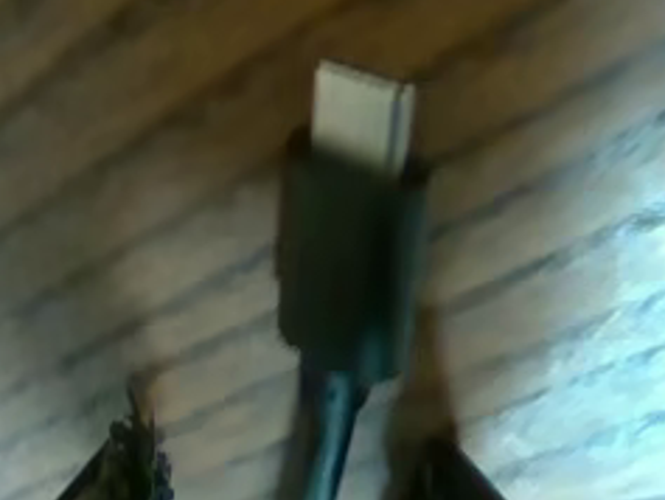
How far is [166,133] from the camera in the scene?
77 millimetres

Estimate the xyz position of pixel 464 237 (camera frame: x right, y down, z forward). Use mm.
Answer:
(12, -1, 81)

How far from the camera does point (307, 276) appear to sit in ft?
0.26

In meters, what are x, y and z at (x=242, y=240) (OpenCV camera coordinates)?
(-0.008, -0.001, 0.083)

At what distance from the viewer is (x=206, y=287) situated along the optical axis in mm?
87

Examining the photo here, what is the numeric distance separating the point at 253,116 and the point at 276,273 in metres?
0.02

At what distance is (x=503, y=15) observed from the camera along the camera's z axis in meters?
0.07

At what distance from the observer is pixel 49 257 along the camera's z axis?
0.09 m

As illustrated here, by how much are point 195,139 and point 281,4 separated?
15mm

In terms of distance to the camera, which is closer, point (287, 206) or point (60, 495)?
point (287, 206)

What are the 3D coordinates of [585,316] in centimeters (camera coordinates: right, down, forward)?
(2.3, 0.6, 8.5)

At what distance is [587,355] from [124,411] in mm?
47

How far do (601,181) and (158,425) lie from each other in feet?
0.17

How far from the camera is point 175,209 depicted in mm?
82

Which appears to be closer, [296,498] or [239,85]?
[239,85]

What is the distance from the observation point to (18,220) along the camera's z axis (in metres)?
0.08

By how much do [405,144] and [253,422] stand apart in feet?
0.12

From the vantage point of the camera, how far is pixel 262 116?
0.07m

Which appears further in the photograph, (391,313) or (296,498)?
(296,498)

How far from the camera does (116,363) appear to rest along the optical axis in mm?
93
